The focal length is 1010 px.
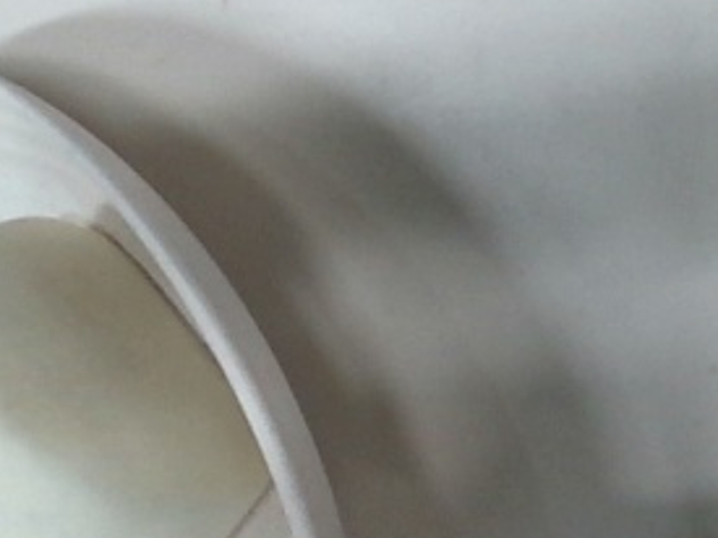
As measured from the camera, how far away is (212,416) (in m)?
0.161

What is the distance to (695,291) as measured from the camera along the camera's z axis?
5.72 inches

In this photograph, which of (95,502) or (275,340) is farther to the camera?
(275,340)

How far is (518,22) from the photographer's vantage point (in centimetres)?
15.2

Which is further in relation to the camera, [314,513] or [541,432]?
[541,432]

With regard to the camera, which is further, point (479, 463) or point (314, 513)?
point (479, 463)

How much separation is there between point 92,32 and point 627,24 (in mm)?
104

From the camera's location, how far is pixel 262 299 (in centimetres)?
18.5

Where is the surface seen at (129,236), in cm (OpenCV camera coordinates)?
(-3.8, -0.5, 17.2)

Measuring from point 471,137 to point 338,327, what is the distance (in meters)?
0.043

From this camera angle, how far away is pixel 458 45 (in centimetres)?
15.8

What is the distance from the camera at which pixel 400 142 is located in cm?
16.6

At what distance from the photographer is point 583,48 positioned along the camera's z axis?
14.7cm

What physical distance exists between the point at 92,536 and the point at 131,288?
39mm

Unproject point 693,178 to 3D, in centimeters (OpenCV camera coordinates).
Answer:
(4.8, -1.3, 14.3)

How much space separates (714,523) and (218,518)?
7.7 cm

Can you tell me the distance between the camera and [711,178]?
14.1 cm

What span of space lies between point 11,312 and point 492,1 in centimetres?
8.8

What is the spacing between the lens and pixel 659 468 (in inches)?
6.04

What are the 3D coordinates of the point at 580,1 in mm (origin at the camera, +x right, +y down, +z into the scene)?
(32, -39, 146)

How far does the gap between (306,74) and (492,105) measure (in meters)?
0.035
